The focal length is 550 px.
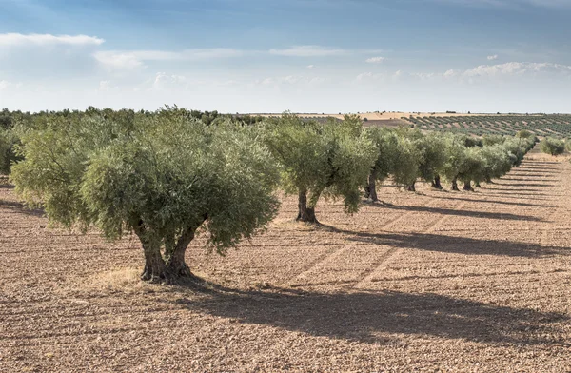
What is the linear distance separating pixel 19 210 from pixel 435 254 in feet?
91.4

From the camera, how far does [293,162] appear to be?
32.9 m

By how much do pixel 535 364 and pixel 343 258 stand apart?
1300 cm

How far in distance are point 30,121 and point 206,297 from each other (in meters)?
51.4

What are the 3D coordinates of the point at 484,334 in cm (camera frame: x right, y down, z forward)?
(615, 457, 1686)

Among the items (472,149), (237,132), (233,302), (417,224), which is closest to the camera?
(233,302)

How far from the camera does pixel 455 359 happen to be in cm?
1491

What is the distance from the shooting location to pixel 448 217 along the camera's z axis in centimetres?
4325

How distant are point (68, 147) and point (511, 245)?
24.5m

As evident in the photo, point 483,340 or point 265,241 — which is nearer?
point 483,340

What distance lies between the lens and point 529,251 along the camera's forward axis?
30.1 metres

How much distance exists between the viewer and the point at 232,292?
20.6 metres

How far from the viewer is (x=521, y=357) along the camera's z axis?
15.2 metres

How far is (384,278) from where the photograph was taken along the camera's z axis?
23.4 metres

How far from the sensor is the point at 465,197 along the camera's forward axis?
6003cm

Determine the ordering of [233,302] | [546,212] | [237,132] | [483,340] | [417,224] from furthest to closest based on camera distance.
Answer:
1. [546,212]
2. [417,224]
3. [237,132]
4. [233,302]
5. [483,340]

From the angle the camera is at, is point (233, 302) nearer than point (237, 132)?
Yes

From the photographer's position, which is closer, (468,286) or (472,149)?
(468,286)

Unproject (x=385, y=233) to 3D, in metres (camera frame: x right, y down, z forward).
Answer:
(6.39, 3.00, 34.75)

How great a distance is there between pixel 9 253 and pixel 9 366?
521 inches

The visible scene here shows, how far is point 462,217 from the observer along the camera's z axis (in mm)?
43500

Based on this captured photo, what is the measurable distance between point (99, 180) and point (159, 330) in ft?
18.1

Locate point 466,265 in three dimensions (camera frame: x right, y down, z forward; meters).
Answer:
(8.69, 3.76, 26.19)
